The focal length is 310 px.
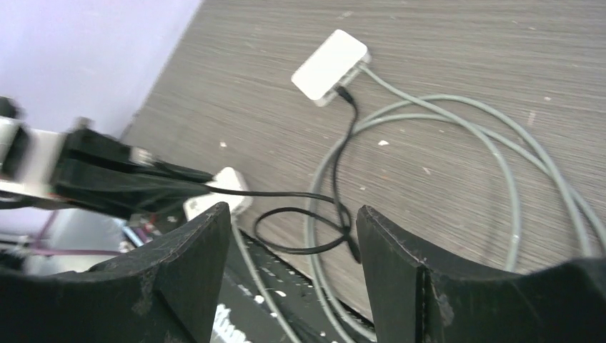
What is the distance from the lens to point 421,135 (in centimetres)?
36.4

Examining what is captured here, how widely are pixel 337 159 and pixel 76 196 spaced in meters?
0.283

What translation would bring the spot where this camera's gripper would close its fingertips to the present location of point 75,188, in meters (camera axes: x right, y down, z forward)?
(-0.182, -0.007, 0.104)

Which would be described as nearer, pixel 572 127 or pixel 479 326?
pixel 479 326

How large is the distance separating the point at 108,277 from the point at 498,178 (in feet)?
1.142

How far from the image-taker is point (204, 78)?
615 millimetres

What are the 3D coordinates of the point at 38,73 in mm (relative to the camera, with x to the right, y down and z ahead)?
(-528, -205, 617)

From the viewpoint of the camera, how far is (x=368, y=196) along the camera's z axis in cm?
37.3

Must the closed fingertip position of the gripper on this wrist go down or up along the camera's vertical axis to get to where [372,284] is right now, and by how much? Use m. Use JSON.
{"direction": "down", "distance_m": 0.024}

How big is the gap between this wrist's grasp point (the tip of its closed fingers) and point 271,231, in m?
0.284

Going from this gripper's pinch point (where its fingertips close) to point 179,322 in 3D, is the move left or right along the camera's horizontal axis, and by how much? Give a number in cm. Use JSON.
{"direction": "left", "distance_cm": 3.1}

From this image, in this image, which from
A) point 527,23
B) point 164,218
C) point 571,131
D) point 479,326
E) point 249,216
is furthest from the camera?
point 164,218

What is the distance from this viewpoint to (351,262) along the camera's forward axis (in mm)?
358

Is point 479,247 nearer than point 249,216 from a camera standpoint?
Yes

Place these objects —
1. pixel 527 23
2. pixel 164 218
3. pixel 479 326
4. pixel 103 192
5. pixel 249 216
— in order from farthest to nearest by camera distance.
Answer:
pixel 164 218 > pixel 249 216 > pixel 527 23 > pixel 103 192 > pixel 479 326

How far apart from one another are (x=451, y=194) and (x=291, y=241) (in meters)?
0.200

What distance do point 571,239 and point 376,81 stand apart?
266 millimetres

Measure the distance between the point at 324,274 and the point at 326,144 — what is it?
0.171m

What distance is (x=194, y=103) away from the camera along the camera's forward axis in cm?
60.6

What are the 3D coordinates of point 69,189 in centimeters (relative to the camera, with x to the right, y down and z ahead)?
(-19.0, 1.1, 25.2)

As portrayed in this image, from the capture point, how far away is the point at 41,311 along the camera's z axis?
44 millimetres

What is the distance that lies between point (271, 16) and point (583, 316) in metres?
0.628

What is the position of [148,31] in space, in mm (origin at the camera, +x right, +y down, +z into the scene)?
(-363, -349, 740)

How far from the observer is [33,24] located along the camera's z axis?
58.8 cm

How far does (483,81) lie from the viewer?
34.8 centimetres

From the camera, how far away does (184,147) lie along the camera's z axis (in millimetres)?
579

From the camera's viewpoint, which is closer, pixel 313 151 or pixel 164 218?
pixel 313 151
